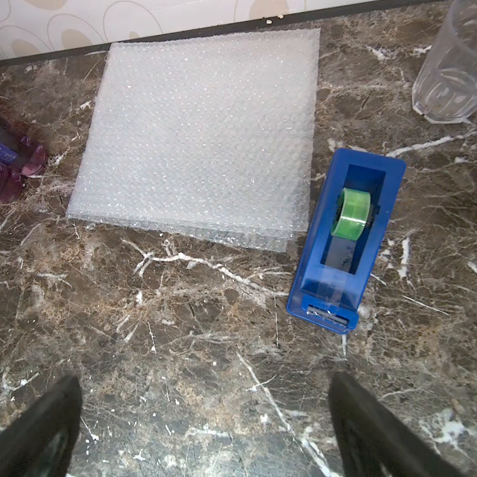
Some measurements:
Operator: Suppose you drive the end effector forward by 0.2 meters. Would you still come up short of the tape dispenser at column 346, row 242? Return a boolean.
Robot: false
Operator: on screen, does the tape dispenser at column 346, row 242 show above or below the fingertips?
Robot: above
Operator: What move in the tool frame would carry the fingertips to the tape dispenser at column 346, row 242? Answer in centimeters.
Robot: 12.2 to the right, 2.2 down, 14.6 forward
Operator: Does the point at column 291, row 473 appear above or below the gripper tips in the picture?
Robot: below
